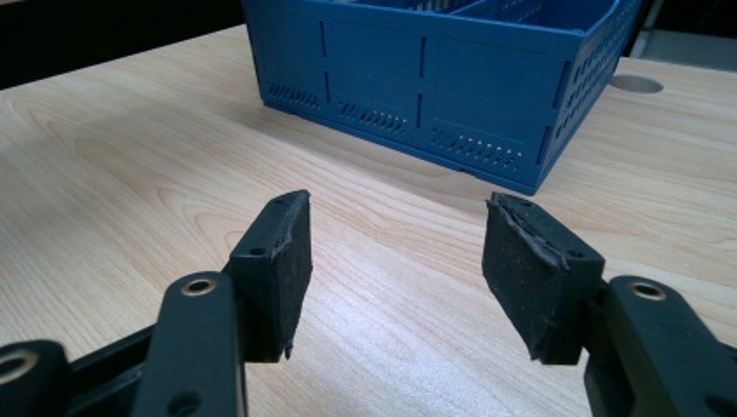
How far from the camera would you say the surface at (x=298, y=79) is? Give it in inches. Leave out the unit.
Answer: 12.1
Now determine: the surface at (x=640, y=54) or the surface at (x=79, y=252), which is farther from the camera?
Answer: surface at (x=640, y=54)
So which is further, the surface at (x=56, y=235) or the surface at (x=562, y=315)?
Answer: surface at (x=56, y=235)
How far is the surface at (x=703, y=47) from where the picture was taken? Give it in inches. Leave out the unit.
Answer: 55.4
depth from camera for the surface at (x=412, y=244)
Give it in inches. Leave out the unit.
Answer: 8.1
